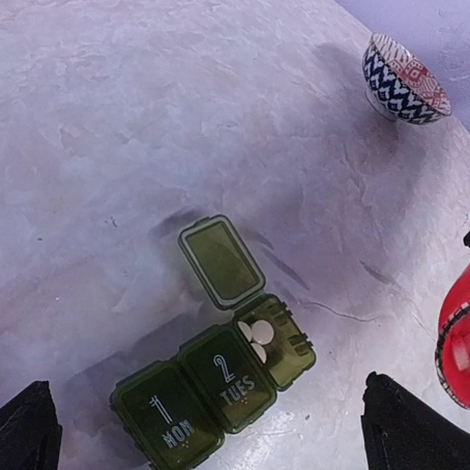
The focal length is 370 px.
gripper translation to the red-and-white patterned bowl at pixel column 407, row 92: right: 18.5 cm / up: 6.8 cm / forward: 24.5 cm
